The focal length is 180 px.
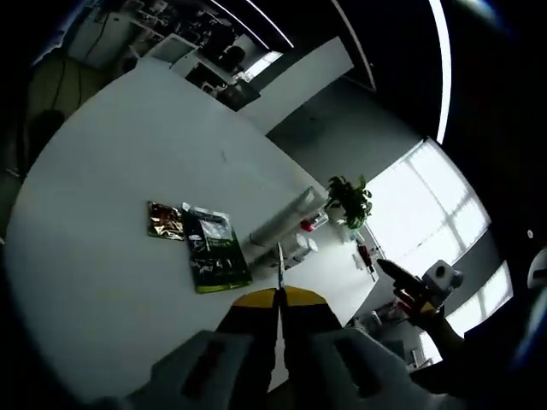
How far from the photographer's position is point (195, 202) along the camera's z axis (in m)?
0.33

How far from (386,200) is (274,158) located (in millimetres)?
2094

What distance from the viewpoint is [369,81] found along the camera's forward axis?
2526 mm

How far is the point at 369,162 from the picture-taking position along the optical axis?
2.54 m

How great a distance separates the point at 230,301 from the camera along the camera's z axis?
0.818 feet

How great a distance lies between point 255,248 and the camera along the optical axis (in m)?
0.35

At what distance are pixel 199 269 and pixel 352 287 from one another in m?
0.76

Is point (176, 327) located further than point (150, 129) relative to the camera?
No

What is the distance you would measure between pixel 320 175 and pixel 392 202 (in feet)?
4.27

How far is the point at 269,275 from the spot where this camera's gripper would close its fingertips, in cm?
26.3

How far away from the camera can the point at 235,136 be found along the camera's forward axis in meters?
0.73

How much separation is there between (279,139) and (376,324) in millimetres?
3683

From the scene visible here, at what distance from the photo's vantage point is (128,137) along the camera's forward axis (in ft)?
0.83

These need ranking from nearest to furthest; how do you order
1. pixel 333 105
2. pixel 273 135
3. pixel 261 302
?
pixel 261 302 < pixel 333 105 < pixel 273 135

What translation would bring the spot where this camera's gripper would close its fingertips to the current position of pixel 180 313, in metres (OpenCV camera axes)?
(-0.120, 0.088, 0.052)

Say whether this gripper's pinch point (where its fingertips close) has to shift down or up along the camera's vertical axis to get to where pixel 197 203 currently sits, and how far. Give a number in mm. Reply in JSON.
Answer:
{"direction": "up", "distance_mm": 53}

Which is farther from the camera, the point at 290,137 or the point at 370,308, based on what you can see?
the point at 290,137

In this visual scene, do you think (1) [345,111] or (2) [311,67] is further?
(1) [345,111]

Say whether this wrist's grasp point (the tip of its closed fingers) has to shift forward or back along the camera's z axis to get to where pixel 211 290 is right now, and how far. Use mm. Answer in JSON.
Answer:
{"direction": "forward", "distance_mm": 111}

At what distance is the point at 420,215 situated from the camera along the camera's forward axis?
76.58 inches

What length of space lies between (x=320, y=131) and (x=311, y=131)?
0.661ft

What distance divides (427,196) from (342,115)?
7.000 ft

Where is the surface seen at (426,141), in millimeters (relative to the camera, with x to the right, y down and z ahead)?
(2441, -1042, 2054)

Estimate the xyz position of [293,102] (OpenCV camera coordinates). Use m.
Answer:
(0.285, -1.746, 2.728)

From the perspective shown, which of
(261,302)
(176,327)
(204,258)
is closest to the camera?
(261,302)

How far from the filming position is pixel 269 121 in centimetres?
290.0

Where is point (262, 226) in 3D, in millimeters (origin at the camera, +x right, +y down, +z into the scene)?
(-26, 41, 336)
